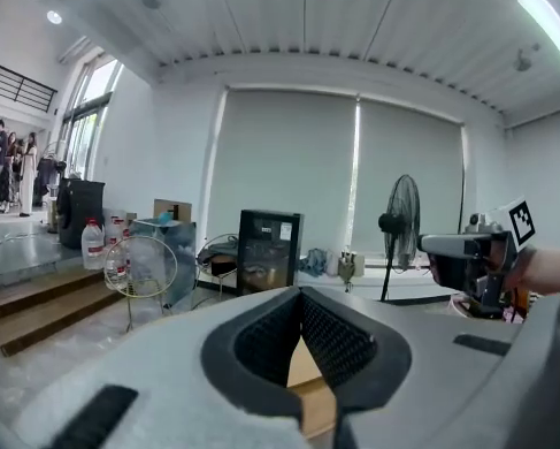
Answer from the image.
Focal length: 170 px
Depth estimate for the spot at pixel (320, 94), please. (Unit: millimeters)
1822 millimeters
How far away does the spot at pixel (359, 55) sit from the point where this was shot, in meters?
1.343 meters
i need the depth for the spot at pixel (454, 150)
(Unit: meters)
1.650 meters
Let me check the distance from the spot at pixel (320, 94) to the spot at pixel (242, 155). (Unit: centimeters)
129.5 centimeters
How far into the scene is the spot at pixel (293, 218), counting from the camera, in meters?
1.059 meters
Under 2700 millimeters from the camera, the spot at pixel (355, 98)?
yes
